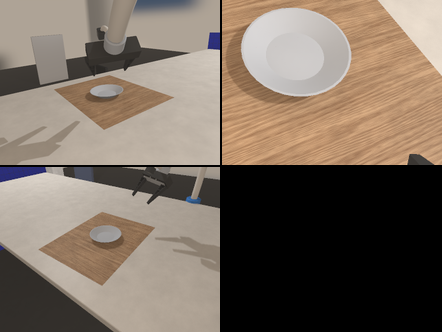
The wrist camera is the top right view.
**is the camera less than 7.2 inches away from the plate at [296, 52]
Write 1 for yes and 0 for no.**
0

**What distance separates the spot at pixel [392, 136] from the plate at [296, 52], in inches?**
Somewhere around 6.4 inches.

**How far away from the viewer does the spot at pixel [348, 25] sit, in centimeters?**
Its depth is about 36.9 centimeters.

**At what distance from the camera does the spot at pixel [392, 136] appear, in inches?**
It's about 11.5 inches away.

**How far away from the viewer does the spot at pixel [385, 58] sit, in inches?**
Its depth is about 13.9 inches.

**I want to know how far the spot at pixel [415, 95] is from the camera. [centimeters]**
Estimated at 33.3 centimeters.

